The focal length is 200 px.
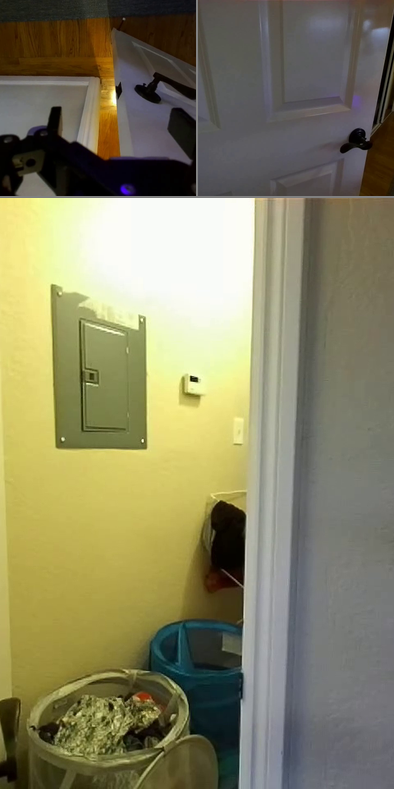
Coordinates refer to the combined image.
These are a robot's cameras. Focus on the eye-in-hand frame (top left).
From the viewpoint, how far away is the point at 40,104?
1154 millimetres

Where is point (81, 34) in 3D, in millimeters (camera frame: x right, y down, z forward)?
(-116, -438, 1384)

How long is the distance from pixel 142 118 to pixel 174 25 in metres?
1.113

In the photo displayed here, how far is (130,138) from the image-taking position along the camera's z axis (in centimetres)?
29.5

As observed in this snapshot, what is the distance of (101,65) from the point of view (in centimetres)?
147.4

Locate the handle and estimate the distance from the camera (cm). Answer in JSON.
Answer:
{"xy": [176, 84], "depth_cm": 46.8}

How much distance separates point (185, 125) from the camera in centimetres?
14.4

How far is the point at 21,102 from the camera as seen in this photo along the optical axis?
1164 millimetres

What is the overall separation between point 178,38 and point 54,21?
0.821 meters

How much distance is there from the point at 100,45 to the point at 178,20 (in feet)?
1.640

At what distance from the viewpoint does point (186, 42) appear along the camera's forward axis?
4.394ft

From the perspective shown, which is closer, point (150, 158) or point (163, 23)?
point (150, 158)

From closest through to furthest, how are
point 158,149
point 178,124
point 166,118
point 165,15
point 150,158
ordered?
point 150,158
point 178,124
point 158,149
point 166,118
point 165,15

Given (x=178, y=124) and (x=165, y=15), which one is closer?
(x=178, y=124)

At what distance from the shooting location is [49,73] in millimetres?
1526

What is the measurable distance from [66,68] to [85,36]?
276mm

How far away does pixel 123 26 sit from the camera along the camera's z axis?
51.57 inches

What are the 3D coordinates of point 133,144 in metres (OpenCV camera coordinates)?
(0.048, 0.065, 0.283)
